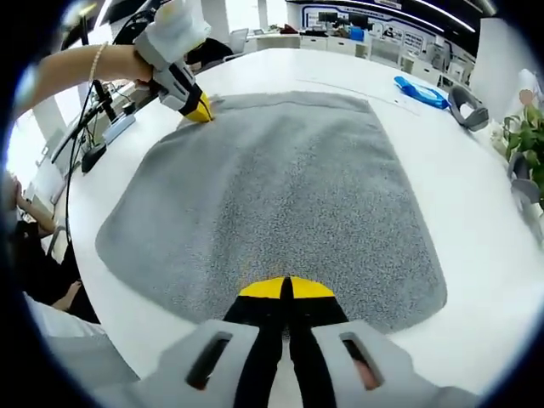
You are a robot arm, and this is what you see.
(1) What's the range from the camera to point column 288, row 116?
Solution: Approximately 0.241 meters
(2) Estimate the distance from the camera to point column 222, row 113.
Solution: Approximately 0.266 meters
(3) I'm trying to figure out if point column 297, row 270 or point column 336, row 54 is closer to the camera. Which?
Solution: Point column 297, row 270
(4) Camera-to-point column 427, row 229 range?
Solution: Approximately 0.131 meters
